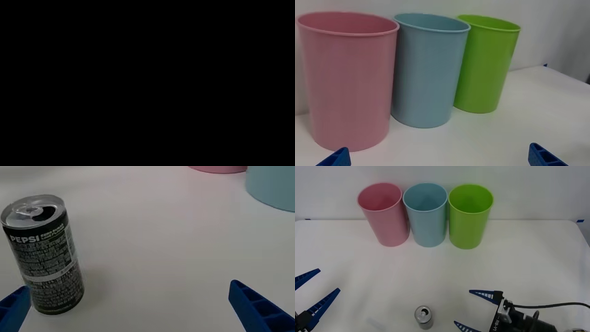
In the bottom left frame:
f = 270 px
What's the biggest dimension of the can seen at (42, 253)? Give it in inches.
My estimate is 4.5 in.
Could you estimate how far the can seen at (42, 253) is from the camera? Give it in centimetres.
It's 21.4 cm away.
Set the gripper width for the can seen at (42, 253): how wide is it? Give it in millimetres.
That'd be about 49 mm.
